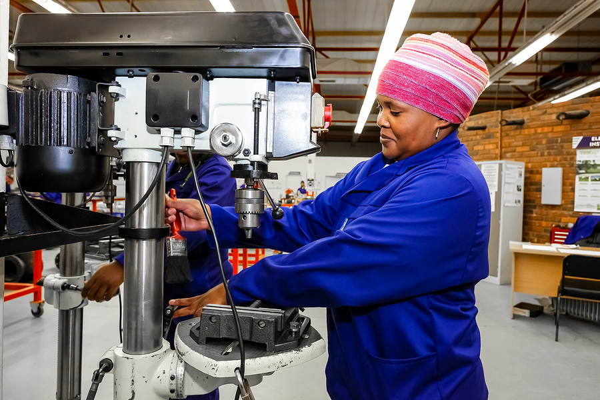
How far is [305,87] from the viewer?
67 cm

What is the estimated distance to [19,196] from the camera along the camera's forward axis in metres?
0.72

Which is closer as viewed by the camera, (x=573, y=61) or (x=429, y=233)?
(x=429, y=233)

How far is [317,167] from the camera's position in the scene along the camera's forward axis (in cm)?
698

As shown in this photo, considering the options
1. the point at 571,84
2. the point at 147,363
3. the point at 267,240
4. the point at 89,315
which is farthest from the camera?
the point at 571,84

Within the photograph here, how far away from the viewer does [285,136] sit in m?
0.68

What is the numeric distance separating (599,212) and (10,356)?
22.9ft

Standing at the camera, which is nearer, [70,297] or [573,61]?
[70,297]

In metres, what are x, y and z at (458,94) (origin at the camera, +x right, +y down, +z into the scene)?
(0.37, -0.24, 0.86)

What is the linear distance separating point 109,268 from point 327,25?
564 centimetres

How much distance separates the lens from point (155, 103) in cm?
62

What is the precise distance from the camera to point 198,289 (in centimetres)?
141

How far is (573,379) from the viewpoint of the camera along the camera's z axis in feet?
8.11

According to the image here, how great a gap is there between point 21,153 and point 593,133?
683cm

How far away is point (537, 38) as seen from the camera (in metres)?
3.70

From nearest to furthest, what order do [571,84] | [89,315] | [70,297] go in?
[70,297] < [89,315] < [571,84]

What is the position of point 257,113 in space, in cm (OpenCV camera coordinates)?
(-7, -15, 65)

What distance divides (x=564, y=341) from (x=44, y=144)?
3.85 meters

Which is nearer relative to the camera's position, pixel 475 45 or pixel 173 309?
pixel 173 309

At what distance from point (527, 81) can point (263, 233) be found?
7.00 m

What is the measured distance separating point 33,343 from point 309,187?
4621 millimetres

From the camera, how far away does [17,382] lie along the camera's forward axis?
2.21 metres

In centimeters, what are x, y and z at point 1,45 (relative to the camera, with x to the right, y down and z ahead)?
(-77, -40, 96)
